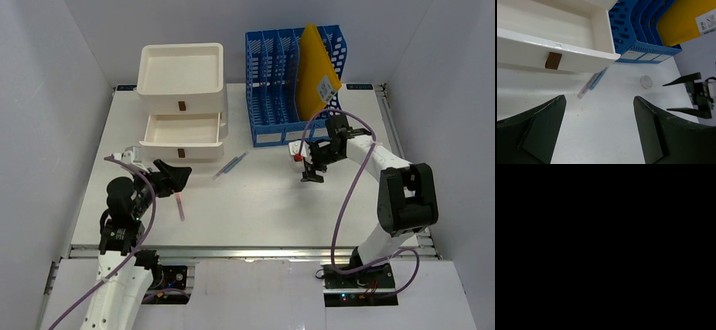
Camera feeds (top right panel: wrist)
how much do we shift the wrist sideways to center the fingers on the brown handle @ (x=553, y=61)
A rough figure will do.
Left 3 inches
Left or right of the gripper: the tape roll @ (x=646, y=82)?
Right
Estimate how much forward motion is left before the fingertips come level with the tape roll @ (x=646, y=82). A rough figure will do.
11 inches
